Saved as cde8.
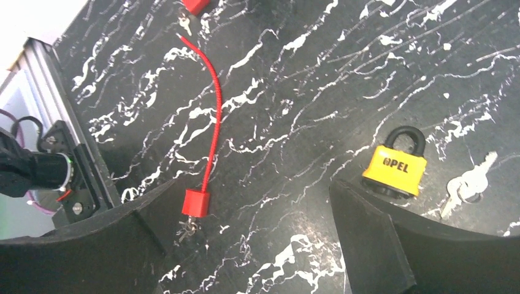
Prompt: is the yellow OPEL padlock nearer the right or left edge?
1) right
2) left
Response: 1)

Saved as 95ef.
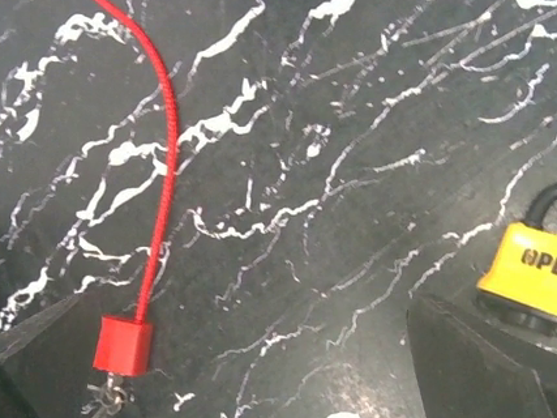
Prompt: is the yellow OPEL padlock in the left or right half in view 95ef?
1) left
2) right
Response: 2)

